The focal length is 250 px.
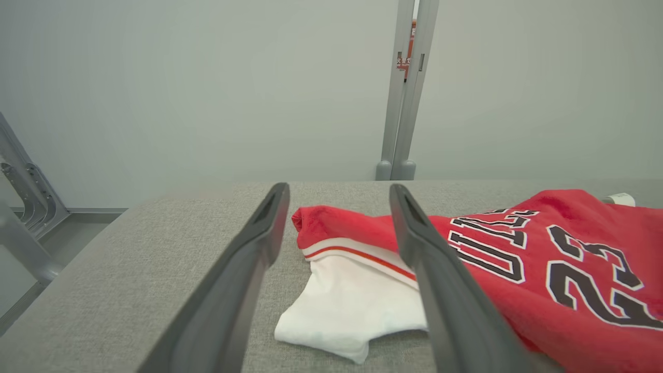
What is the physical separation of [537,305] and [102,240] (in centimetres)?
41.0

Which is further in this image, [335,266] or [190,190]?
[190,190]

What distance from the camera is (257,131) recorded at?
2.048 feet

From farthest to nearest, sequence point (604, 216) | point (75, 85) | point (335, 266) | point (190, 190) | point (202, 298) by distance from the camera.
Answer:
1. point (75, 85)
2. point (190, 190)
3. point (604, 216)
4. point (335, 266)
5. point (202, 298)

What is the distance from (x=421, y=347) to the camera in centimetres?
17.4

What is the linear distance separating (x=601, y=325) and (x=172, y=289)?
29.8 centimetres

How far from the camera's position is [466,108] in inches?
23.36

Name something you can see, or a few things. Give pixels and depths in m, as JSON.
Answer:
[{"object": "white sleeve", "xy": [351, 305], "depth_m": 0.181}]

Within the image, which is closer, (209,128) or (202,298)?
(202,298)

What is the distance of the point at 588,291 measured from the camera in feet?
0.61

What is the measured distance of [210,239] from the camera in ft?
0.87

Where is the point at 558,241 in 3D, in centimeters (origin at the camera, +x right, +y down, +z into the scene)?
(19.2, 5.3, 20.7)

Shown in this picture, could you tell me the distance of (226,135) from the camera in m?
0.63

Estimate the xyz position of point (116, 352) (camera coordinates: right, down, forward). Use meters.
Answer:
(-0.155, 0.126, 0.174)

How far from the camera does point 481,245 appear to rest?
0.709 ft

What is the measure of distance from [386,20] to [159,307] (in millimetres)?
574

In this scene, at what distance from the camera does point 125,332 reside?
7.31 inches

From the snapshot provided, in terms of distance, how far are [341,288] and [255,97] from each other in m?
0.50
